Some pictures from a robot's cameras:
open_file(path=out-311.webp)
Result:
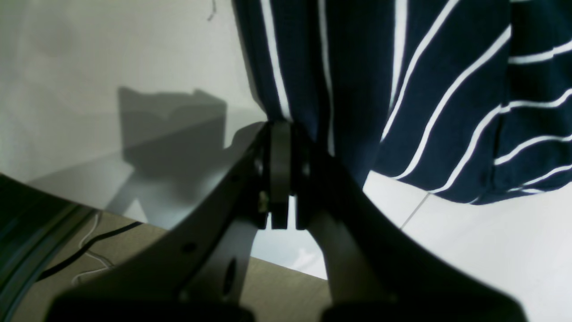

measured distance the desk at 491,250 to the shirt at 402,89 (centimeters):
14.1
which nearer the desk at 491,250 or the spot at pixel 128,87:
spot at pixel 128,87
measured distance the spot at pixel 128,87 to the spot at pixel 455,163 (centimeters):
16.0
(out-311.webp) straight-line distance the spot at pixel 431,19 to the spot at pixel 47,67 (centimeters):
15.0
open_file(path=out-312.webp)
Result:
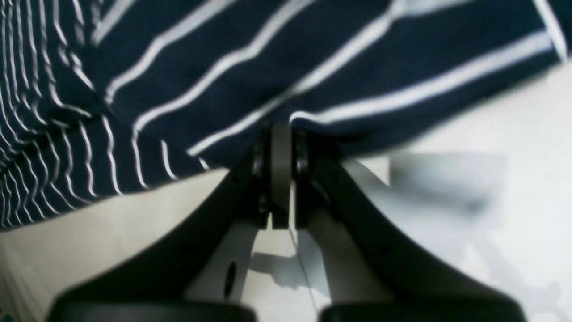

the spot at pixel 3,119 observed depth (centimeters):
23.9
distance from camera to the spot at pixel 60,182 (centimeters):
22.3
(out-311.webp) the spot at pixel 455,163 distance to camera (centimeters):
13.1
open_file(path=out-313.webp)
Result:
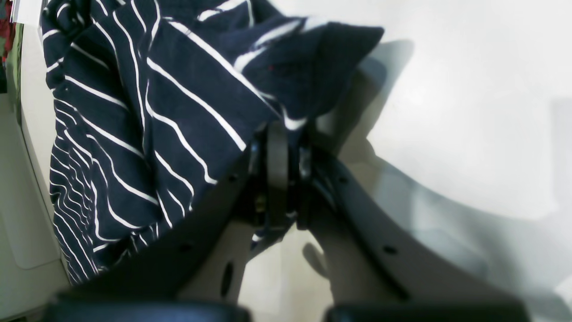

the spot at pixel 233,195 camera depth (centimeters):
7.6
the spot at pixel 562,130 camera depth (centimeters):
6.9
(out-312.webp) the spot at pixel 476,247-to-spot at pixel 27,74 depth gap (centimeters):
9.9
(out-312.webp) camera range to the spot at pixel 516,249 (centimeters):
10.5
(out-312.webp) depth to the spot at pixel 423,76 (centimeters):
9.3
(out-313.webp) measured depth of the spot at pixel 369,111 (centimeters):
10.0
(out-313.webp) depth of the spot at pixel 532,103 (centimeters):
7.1
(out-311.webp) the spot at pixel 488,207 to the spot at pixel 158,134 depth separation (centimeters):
4.3
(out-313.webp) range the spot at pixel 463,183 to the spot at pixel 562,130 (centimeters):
2.9
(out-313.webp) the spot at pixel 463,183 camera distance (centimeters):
8.5
